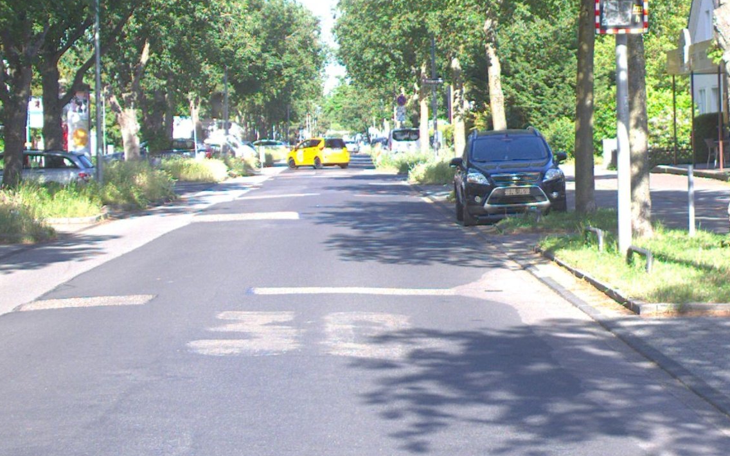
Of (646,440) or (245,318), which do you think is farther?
(245,318)

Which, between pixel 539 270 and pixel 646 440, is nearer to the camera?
pixel 646 440

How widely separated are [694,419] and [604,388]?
5.09 ft

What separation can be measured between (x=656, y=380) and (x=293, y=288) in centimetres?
863

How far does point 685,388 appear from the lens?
45.0 ft

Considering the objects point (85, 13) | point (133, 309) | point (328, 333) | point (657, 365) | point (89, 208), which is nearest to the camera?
point (657, 365)

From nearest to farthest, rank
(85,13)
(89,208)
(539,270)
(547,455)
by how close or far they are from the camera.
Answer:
(547,455) < (539,270) < (89,208) < (85,13)

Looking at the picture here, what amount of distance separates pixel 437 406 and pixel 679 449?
219cm

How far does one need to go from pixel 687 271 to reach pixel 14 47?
33.8m

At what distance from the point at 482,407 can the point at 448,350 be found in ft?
11.2

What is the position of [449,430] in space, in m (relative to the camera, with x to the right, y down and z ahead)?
(0.45, 1.08, 11.81)

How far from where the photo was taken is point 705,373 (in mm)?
14369

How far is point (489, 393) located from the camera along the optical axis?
13.5 m

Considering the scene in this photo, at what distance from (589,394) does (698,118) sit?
5772cm

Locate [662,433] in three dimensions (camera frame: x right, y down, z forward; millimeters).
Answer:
(1564, 1075, 11555)

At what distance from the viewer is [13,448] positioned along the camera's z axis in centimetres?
1087

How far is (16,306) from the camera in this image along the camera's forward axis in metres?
21.2

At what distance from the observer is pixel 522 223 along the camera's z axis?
1390 inches

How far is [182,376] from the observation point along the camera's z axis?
551 inches

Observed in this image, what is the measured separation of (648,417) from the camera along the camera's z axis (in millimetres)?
12175

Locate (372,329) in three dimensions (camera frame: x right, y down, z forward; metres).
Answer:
(0.06, 0.80, 17.45)

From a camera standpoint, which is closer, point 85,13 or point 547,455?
point 547,455

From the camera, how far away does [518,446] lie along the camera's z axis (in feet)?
36.8
